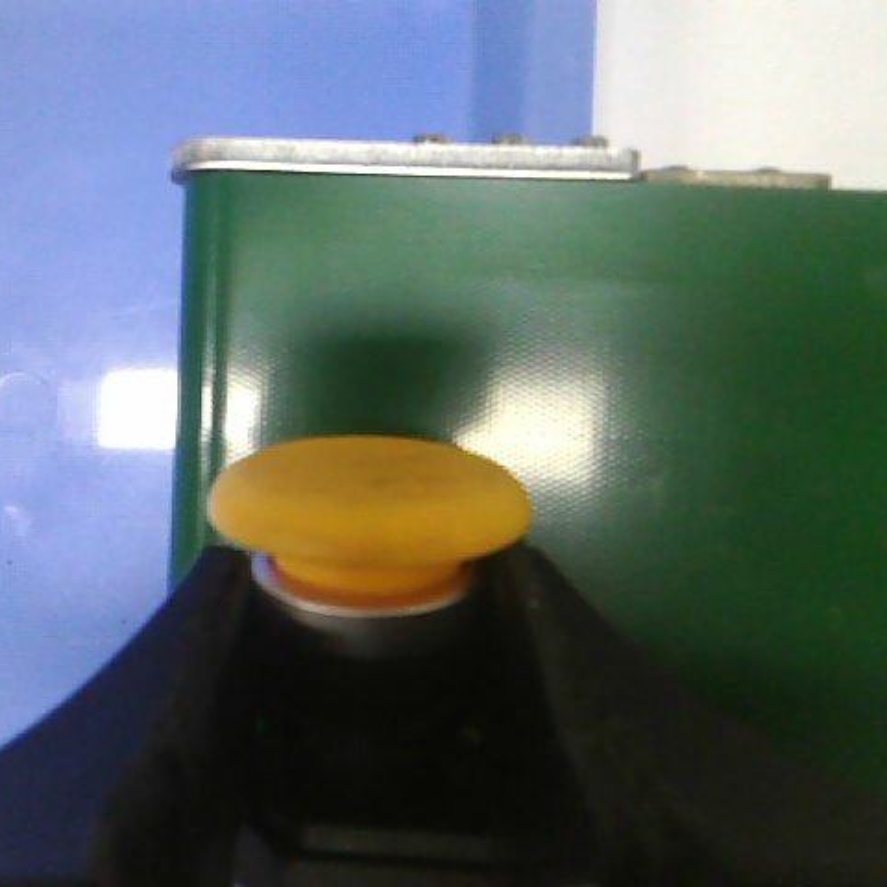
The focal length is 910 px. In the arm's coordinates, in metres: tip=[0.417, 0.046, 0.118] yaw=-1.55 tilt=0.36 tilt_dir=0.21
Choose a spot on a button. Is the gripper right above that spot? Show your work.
Button: pixel (368, 505)
Going straight down, the gripper lands at: (365, 665)
Offset right in the image: about -0.001 m
Offset up in the image: about 0.021 m
Image right, in the arm's axes = (cos(yaw), sin(yaw)) = (cos(-1.55), sin(-1.55)) = (0.021, -1.000)
Image up, in the arm's axes = (-sin(yaw), cos(yaw)) = (1.000, 0.021)
Move = offset right * image right + offset up * image up = -0.001 * (0.021, -1.000) + 0.021 * (1.000, 0.021) = (0.021, 0.001) m
Goal = tip + move = (0.417, 0.046) + (0.021, 0.001) = (0.438, 0.047) m
Length of the move = sqrt(0.021^2 + 0.001^2) = 0.021 m
Lined up (within 0.02 m)? 0.021 >= 0.02, so no
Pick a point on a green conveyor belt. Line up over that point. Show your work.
Green conveyor belt: pixel (664, 464)
Going straight down, the gripper lands at: (365, 665)
Offset right in the image: about 0.046 m
Offset up in the image: about 0.025 m
Image right, in the arm's axes = (cos(yaw), sin(yaw)) = (cos(-1.55), sin(-1.55)) = (0.021, -1.000)
Image up, in the arm's axes = (-sin(yaw), cos(yaw)) = (1.000, 0.021)
Move = offset right * image right + offset up * image up = 0.046 * (0.021, -1.000) + 0.025 * (1.000, 0.021) = (0.026, -0.045) m
Goal = tip + move = (0.417, 0.046) + (0.026, -0.045) = (0.443, 0.001) m
Length of the move = sqrt(0.026^2 + (-0.045)^2) = 0.052 m
Lined up to begin with (within 0.02 m)? 0.052 >= 0.02, so no
